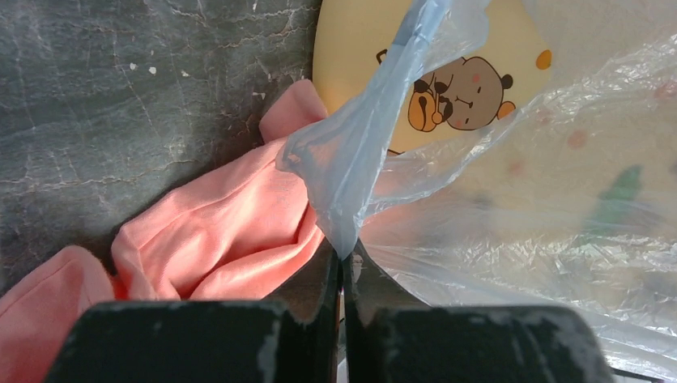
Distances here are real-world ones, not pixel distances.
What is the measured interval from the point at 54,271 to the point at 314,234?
0.429 feet

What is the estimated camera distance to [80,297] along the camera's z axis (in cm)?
12.2

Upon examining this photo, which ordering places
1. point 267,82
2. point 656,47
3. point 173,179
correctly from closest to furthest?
point 656,47 → point 173,179 → point 267,82

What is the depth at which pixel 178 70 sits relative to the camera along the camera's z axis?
0.464ft

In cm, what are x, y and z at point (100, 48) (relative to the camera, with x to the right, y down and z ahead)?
(-7.9, -4.7, 11.6)

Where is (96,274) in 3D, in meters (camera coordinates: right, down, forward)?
(-0.083, 0.029, 0.121)

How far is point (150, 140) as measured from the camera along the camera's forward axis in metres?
0.145

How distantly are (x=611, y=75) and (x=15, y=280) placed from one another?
0.738 feet

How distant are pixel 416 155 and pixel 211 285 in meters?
0.122

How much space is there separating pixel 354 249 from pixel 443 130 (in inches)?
2.93

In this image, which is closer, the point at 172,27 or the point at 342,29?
the point at 172,27

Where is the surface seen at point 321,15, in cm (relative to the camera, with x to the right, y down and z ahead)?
(-0.9, -9.4, 18.6)

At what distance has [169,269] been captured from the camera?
16.2cm

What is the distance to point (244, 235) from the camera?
0.630 feet

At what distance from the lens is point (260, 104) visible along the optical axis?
7.32 inches

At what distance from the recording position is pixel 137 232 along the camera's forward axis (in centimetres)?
15.2

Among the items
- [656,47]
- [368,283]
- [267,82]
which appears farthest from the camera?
[267,82]

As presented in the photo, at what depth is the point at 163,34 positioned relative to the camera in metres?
0.131

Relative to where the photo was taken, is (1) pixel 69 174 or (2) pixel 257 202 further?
(2) pixel 257 202

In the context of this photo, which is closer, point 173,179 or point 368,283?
point 368,283

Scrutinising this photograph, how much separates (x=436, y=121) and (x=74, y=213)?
0.151m

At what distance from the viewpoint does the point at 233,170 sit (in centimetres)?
16.8
